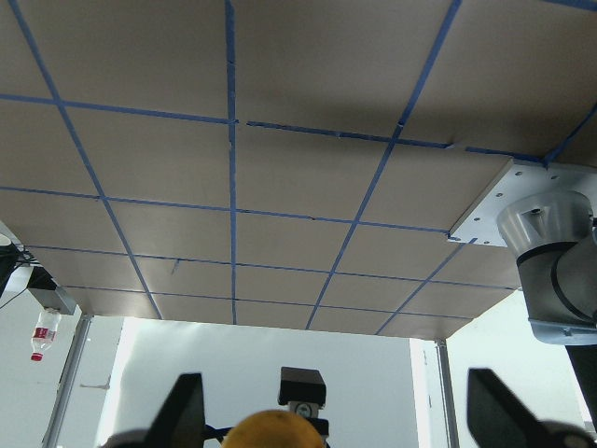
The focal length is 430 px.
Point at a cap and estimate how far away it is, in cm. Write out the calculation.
Pixel: (275, 429)
Edges: (232, 428), (314, 428)
Span in the image = 314 - 232 = 82 px
Physical span: about 4.6 cm
Depth = focal length * physical span / span in the image = 430 * 4.6 / 82 = 24.1 cm
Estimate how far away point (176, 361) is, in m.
1.867
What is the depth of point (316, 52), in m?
0.518
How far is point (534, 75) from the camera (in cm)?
53.5
